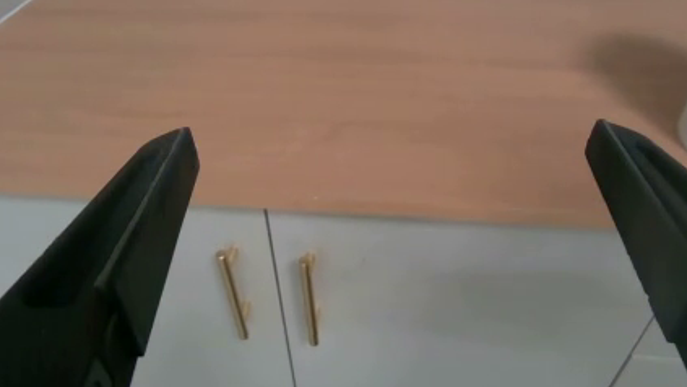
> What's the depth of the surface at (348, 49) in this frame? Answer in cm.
approx. 65.0 cm
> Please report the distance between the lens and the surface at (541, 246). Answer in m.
approx. 0.485 m
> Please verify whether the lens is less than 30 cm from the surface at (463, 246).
no
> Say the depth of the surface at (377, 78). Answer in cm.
approx. 59.9 cm
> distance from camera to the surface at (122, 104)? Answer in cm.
approx. 56.4 cm
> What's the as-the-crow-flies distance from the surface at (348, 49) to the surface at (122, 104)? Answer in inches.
approx. 10.6 in
